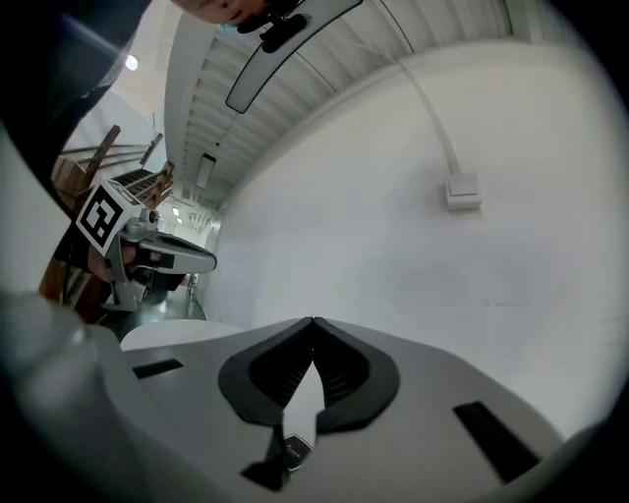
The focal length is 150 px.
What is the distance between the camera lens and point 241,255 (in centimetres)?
127.3

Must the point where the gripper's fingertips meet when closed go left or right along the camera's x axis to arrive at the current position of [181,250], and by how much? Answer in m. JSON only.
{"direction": "left", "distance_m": 0.156}

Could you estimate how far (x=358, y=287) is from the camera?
17.40 inches

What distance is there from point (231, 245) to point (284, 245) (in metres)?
1.17

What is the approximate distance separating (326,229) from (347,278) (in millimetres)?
226

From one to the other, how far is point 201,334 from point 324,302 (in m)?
0.55

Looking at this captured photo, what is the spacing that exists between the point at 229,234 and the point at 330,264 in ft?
5.91

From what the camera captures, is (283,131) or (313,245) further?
(283,131)

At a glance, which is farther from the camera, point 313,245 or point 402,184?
point 313,245

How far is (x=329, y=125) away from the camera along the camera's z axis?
84.4 cm

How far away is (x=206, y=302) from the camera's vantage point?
1983mm

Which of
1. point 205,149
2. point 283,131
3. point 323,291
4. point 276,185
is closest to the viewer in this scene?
point 323,291

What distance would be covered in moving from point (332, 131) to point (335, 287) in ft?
3.02

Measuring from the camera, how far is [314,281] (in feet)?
1.90

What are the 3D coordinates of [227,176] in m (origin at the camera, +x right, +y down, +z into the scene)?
(-1.810, -1.480, 2.657)

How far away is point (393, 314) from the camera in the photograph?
346 mm

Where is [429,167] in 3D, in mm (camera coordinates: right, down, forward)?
(355, -248, 359)

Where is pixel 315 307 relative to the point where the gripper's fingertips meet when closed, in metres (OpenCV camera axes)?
(0.011, 0.174, 0.430)

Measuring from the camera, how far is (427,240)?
33.5 centimetres

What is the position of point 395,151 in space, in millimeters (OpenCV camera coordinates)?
(299, -356, 457)

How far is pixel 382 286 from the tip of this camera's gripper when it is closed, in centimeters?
34.9

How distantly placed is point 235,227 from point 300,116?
4.914ft

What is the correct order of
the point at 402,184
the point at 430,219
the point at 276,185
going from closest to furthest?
the point at 430,219 → the point at 402,184 → the point at 276,185

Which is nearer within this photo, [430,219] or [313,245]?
[430,219]

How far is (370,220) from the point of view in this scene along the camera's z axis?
473 mm

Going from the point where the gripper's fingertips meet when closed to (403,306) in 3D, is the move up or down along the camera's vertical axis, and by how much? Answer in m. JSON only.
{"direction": "down", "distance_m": 0.097}

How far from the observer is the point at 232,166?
7.598 feet
